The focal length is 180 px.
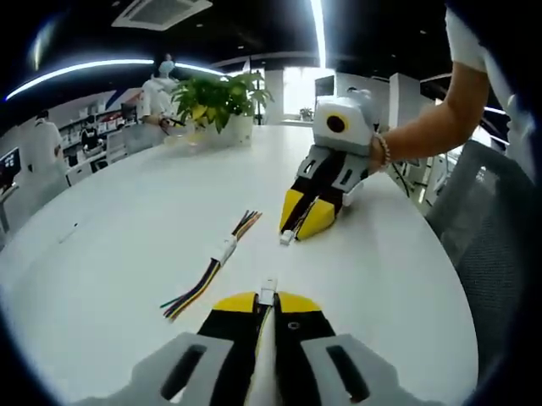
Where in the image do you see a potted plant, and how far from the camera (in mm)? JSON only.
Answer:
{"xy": [222, 103], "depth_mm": 515}

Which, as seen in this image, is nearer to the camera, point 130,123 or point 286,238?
point 286,238

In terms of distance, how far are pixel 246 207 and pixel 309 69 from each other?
5.738 m

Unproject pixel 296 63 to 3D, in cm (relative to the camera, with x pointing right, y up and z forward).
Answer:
(82.2, 441.5, 397.5)

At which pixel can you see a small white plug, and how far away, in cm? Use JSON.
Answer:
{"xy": [268, 290], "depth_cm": 12.7}

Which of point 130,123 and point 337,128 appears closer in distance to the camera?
point 337,128

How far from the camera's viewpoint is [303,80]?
13.923 ft

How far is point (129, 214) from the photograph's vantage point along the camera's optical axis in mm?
224

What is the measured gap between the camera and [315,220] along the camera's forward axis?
0.177 metres

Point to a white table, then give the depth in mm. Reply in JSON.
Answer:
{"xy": [127, 228], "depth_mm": 191}

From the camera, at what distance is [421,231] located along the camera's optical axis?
18.5 centimetres

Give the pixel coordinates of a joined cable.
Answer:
[213, 264]

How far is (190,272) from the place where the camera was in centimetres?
14.2

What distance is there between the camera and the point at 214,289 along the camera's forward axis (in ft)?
0.422

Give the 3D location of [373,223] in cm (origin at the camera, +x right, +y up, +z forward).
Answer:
(13.5, -1.8, 20.6)

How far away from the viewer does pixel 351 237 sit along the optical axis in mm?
185

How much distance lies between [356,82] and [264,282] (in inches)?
226.03

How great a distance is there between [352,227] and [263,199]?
0.431 feet

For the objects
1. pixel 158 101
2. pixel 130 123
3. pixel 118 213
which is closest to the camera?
pixel 118 213

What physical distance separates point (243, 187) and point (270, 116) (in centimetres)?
555.7

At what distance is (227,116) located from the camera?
543mm
